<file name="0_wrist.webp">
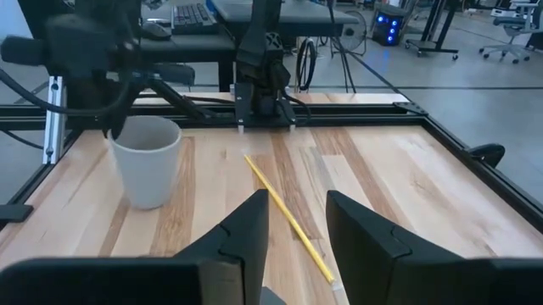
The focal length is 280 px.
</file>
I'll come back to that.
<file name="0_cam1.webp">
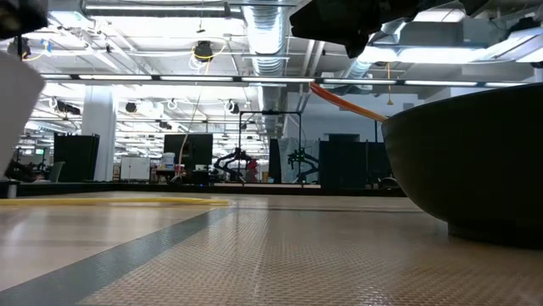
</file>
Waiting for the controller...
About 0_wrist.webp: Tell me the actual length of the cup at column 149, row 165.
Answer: 12.7 cm
